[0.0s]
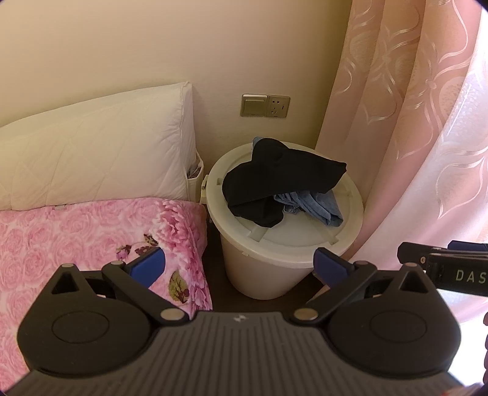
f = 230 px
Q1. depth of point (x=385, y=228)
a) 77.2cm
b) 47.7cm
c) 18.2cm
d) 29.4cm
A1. b)

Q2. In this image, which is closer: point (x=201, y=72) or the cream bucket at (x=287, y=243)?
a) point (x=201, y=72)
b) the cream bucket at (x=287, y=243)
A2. b)

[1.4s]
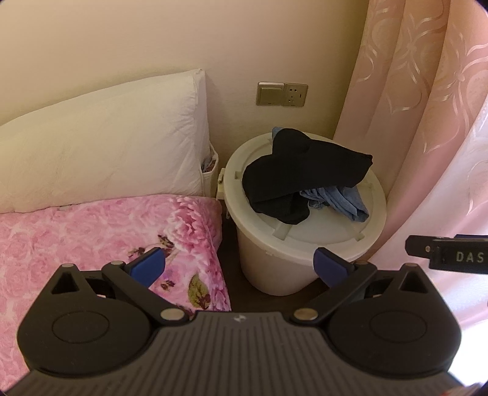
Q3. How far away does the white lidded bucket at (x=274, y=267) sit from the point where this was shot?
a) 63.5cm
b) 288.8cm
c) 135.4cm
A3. a)

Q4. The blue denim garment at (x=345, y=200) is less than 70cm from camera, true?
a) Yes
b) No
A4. a)

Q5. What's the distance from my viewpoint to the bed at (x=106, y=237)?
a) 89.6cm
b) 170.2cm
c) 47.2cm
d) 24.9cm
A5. c)

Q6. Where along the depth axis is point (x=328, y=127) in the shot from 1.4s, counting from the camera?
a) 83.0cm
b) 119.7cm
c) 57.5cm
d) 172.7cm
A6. a)

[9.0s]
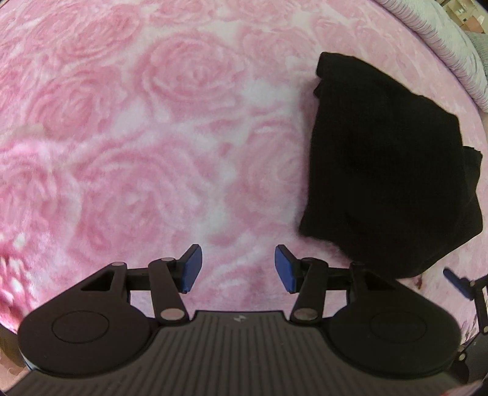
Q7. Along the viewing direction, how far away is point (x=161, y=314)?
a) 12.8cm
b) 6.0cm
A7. b)

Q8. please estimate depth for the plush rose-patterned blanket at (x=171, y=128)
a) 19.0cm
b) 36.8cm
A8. a)

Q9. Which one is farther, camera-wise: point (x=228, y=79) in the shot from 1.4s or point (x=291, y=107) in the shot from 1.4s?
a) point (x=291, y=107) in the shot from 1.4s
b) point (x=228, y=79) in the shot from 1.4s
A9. a)

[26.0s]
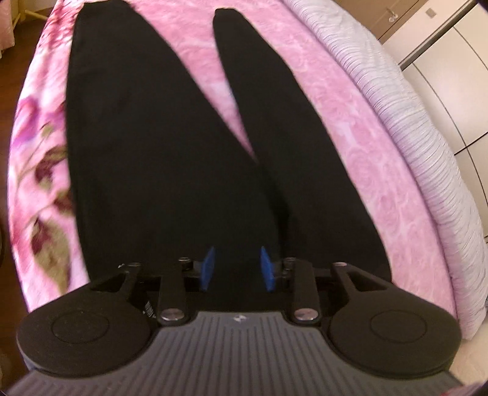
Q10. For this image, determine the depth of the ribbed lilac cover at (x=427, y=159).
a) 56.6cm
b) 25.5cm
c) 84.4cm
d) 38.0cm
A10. a)

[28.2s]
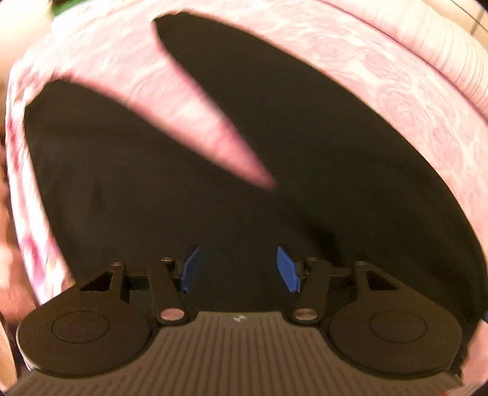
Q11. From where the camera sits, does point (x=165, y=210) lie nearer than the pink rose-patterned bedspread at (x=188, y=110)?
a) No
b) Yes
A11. b)

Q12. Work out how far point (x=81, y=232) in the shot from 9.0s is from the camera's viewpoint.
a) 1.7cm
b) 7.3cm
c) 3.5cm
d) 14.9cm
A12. d)

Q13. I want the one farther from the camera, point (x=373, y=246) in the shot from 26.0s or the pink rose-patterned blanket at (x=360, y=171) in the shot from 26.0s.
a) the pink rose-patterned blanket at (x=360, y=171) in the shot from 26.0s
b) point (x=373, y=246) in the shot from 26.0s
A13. a)

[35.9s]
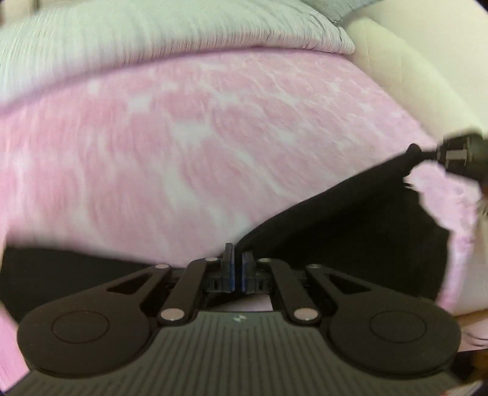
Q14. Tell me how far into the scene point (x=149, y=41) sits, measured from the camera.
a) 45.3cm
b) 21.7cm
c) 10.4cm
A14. a)

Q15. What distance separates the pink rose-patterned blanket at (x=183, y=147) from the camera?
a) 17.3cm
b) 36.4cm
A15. b)

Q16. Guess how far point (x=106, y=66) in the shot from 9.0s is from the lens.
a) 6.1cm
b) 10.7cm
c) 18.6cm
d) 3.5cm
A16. c)

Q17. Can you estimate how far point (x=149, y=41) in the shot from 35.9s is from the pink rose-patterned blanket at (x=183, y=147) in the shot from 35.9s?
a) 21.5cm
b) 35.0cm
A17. b)

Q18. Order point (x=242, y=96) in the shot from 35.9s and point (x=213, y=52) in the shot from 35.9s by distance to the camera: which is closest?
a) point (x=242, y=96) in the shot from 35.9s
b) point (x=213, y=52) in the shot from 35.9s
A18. a)

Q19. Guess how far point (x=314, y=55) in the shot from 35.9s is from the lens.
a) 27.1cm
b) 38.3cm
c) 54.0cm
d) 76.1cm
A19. d)

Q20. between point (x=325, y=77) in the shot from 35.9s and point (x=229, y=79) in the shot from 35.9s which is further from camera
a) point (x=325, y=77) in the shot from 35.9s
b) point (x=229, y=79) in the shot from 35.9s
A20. a)

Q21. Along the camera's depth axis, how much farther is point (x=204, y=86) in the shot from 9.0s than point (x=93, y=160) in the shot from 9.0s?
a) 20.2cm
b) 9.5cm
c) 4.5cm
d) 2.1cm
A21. c)

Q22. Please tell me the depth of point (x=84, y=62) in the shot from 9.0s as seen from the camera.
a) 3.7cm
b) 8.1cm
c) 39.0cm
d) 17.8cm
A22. d)

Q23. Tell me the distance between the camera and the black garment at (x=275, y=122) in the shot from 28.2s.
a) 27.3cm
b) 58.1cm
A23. a)

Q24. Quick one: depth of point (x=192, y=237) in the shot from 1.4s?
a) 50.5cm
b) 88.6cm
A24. a)

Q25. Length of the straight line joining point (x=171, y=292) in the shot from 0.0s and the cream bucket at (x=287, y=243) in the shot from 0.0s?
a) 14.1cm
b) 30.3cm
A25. b)

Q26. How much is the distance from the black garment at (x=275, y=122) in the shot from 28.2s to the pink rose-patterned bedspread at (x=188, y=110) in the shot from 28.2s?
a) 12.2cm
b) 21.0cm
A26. a)

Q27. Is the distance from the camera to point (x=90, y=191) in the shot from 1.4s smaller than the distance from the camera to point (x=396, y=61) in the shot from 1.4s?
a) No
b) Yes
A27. a)

